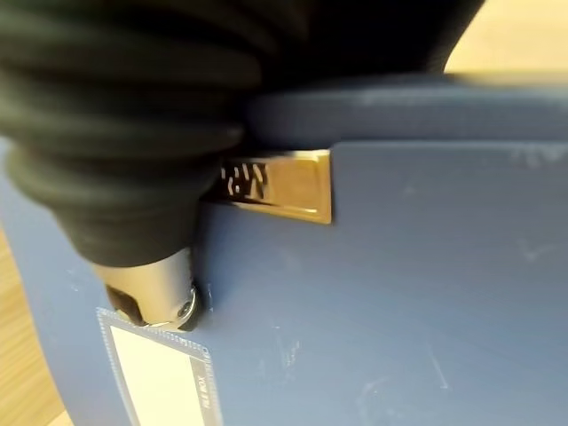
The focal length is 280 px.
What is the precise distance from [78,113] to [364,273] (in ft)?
0.269

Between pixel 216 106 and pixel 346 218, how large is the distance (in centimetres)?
4.7

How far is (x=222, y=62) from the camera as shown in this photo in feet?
0.224

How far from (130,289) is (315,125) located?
3.26 inches

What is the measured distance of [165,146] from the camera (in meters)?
0.071

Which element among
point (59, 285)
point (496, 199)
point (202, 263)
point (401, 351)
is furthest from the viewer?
point (59, 285)

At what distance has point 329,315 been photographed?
3.39 inches

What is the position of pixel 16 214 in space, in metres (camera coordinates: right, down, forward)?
(-0.147, -0.007, 0.160)

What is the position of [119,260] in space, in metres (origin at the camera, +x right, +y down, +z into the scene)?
(-0.050, 0.011, 0.092)

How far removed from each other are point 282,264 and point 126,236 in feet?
0.162

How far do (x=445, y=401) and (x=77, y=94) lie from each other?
12.6cm

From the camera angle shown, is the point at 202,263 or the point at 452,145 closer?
the point at 452,145

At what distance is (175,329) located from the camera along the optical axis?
11.2cm

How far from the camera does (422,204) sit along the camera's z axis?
6.5 cm

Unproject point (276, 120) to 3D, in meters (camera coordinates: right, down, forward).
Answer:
(0.002, -0.029, 0.076)

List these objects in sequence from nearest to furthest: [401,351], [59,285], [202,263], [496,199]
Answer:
[496,199] → [401,351] → [202,263] → [59,285]

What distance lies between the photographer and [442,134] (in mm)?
61

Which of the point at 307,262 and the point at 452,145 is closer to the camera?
the point at 452,145

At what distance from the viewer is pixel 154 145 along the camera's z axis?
0.070 metres

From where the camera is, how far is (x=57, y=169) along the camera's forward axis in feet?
0.241

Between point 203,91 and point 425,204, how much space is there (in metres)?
0.061

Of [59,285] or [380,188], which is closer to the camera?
[380,188]

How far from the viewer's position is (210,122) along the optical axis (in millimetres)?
75
